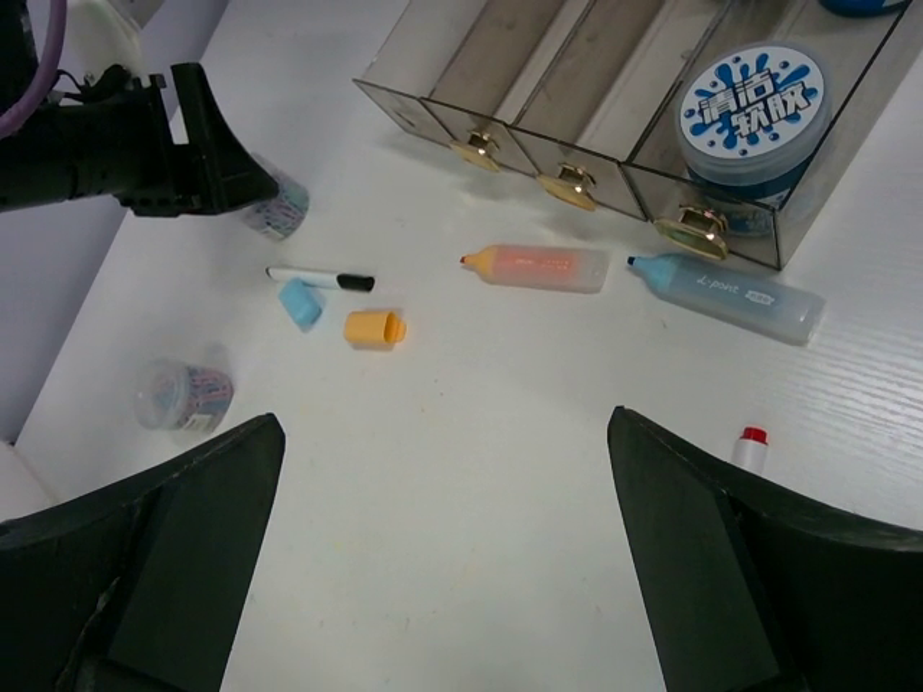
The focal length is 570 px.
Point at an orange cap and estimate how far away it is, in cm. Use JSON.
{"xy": [380, 327], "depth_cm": 40.3}
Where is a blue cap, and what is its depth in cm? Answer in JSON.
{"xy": [303, 302], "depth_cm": 45.2}
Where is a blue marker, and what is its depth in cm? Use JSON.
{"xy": [776, 310], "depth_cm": 27.7}
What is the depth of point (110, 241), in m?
0.710
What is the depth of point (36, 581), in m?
0.064
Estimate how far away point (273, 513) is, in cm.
42.6
